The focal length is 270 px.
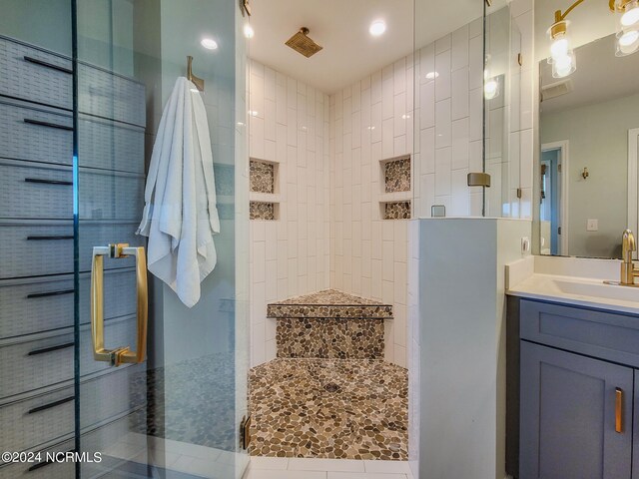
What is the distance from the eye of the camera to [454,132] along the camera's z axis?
1507 millimetres

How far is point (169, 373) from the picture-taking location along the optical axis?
3.74 feet

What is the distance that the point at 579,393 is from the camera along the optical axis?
3.37ft

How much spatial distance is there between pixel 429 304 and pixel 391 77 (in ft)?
7.02

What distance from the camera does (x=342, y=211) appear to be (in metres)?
2.90

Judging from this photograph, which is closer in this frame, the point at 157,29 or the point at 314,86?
the point at 157,29

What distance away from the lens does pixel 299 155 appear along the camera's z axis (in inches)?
107

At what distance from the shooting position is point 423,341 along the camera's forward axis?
1200mm

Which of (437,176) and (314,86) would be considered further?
(314,86)

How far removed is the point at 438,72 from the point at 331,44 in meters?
0.97

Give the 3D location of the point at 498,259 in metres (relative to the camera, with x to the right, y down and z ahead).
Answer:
(0.75, 0.09, 1.13)

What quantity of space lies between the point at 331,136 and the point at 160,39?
2055 millimetres

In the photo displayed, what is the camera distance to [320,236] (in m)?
2.96

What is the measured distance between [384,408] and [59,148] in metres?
2.20

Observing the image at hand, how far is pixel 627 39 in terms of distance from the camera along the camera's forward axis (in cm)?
133

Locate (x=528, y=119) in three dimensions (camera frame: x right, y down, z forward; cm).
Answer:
(126, -73, 163)

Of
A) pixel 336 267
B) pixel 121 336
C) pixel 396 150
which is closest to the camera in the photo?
pixel 121 336

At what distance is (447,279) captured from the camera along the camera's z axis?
3.83ft

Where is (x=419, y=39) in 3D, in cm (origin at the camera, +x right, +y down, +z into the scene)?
(66, -131, 176)

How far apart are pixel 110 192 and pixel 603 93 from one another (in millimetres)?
2338

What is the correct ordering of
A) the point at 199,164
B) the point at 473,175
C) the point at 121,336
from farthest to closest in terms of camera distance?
the point at 473,175
the point at 199,164
the point at 121,336

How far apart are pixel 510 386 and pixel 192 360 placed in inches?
55.8

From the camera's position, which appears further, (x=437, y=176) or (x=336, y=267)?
(x=336, y=267)
